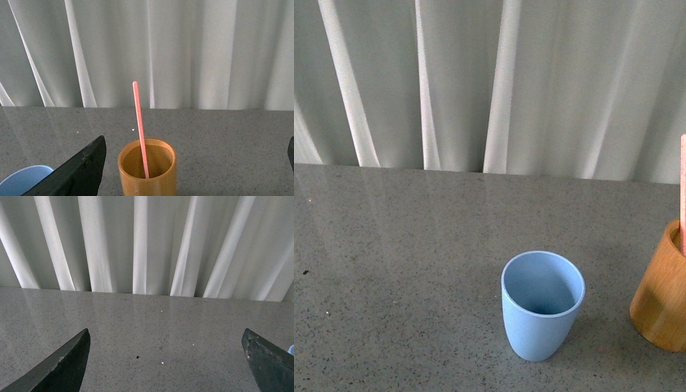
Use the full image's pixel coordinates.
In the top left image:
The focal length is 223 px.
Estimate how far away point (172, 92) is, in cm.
62.6
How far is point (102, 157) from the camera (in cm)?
9.6
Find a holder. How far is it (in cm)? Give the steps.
Pixel: (147, 184)
Endpoints: (121, 180), (175, 180)
Span in pixels = 175 − 121 = 54 px
Actual span ≈ 7.4 cm
Distance from the camera = focal length × actual span ÷ span in pixels = 223 × 7.4 ÷ 54 = 30.6 cm
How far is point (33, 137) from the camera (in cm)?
54.8
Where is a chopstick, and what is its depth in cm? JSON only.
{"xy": [140, 126], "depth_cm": 32.9}
